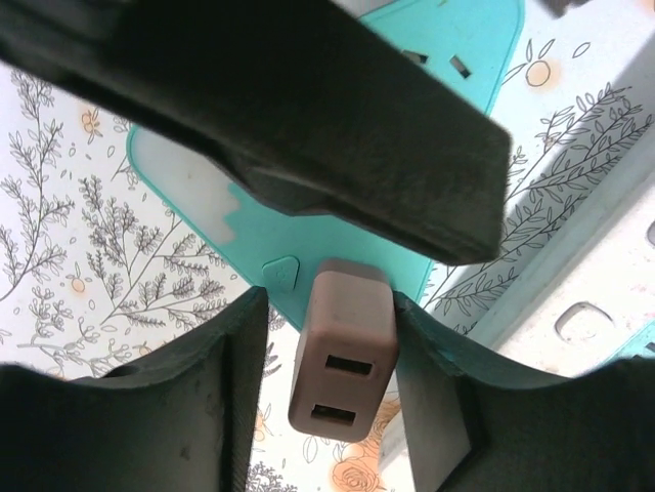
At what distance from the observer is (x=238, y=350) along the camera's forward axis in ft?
0.359

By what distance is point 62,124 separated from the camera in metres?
0.201

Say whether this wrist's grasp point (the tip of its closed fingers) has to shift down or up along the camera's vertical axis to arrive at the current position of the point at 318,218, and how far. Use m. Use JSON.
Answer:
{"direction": "up", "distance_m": 0.029}

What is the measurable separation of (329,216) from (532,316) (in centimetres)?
8.2

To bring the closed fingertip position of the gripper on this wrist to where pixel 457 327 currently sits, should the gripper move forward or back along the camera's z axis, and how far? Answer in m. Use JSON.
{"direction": "forward", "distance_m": 0.035}

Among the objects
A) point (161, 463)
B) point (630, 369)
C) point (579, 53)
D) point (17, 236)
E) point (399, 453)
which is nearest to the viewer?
point (630, 369)

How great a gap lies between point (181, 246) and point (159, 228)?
0.050 feet

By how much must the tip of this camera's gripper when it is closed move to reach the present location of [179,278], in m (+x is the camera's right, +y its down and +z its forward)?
(-0.078, -0.002, 0.065)

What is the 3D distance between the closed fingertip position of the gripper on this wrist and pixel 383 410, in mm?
95

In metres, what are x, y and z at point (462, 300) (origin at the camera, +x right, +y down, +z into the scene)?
(0.062, 0.024, 0.180)

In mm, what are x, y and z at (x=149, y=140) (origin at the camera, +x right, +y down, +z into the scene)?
(-60, -36, 137)

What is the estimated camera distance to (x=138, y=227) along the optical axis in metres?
0.210

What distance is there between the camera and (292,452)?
23.6 cm

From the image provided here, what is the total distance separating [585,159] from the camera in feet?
0.491

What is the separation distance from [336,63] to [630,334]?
0.148m

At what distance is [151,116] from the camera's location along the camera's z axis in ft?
0.204

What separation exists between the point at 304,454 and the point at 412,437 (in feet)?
0.482

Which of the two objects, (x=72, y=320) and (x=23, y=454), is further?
(x=72, y=320)

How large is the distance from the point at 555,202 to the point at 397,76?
0.440 ft

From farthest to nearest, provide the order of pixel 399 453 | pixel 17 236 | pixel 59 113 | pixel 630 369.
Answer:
pixel 17 236, pixel 59 113, pixel 399 453, pixel 630 369

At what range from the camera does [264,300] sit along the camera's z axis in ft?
0.484

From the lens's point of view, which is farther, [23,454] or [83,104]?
[83,104]

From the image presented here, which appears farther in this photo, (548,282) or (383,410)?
(383,410)

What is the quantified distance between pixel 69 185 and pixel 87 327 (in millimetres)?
89

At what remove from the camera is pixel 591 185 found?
152 millimetres

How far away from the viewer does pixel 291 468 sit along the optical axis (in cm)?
24.1

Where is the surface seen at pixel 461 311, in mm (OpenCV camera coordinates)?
(62, 29, 181)
